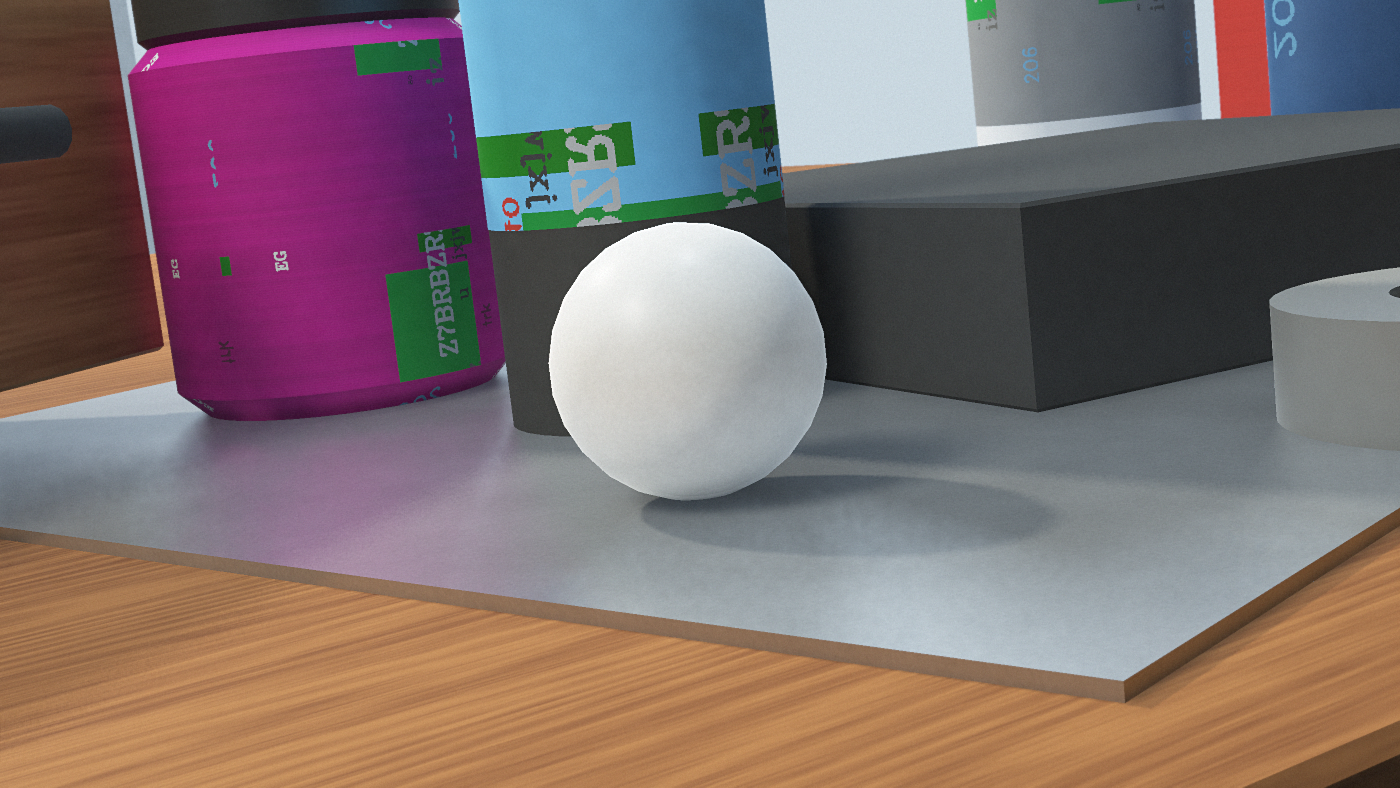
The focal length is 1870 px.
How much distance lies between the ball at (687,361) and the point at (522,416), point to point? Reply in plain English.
That's roughly 10.7 cm.

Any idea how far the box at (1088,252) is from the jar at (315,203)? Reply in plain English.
They're about 17.1 cm apart.

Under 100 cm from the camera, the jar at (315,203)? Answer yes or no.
yes

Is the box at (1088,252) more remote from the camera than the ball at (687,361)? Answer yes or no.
yes

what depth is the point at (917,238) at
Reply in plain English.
Maybe 35.3 cm.

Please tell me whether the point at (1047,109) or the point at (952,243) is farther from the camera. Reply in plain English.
It's the point at (1047,109).

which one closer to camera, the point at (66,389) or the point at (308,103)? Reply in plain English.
The point at (308,103), by the look of it.

